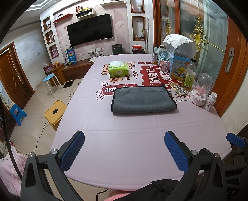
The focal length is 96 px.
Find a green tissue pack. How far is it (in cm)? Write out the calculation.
Location: (118, 70)
Edges: (108, 70), (128, 67)
Size in the image = sqrt((128 - 108)**2 + (70 - 67)**2) = 20 px
True size ~ 13.6 cm
Distance = focal length * true size / size in the image = 96 * 13.6 / 20 = 65.3 cm
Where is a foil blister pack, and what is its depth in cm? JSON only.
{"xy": [178, 89], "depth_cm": 50.4}
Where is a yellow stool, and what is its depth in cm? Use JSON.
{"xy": [55, 112], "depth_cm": 88.2}
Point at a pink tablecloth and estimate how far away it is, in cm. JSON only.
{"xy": [124, 139], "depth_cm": 34.0}
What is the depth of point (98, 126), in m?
0.388
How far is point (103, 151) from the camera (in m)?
0.311
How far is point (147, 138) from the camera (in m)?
0.336
